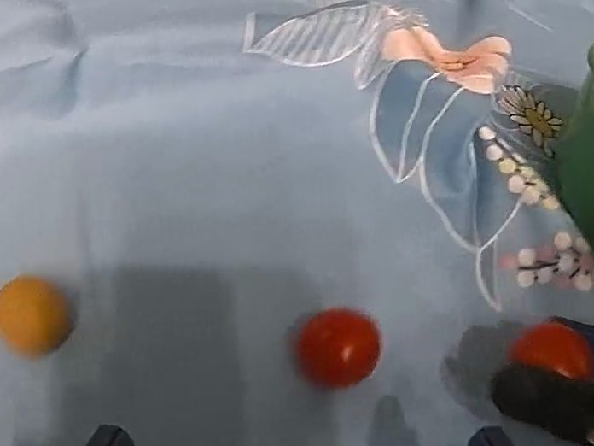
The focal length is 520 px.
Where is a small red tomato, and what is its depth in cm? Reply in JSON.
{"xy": [338, 345], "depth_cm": 16.6}
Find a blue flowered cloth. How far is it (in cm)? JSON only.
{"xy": [224, 107], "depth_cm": 23.6}
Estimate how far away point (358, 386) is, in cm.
18.0
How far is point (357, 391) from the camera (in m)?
0.18
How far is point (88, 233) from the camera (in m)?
0.19
